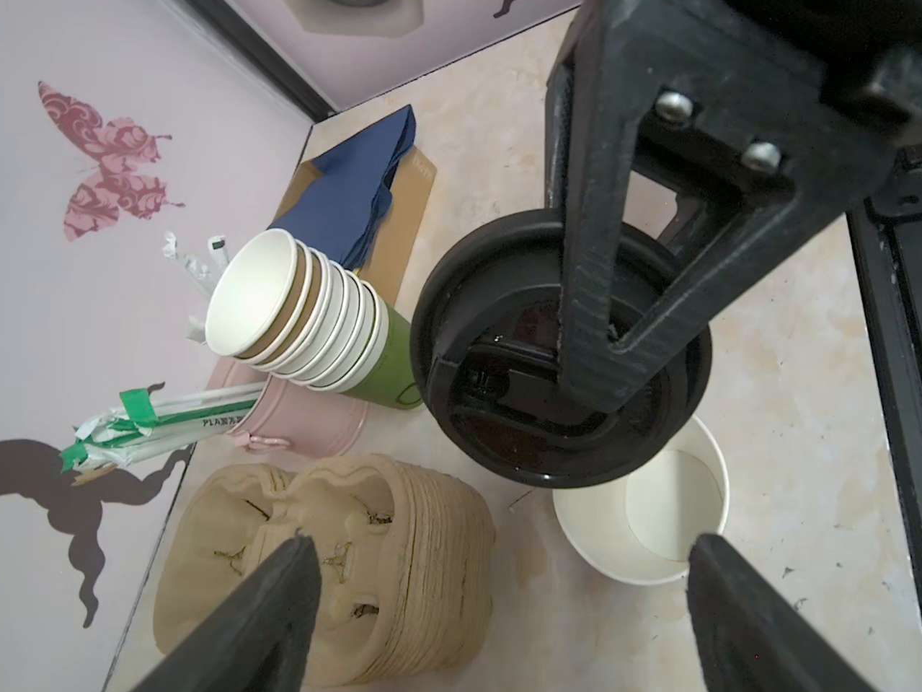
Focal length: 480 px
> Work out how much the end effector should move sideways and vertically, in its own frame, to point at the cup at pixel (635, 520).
9.4 cm right and 18.3 cm down
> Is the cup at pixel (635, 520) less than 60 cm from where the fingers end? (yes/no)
yes
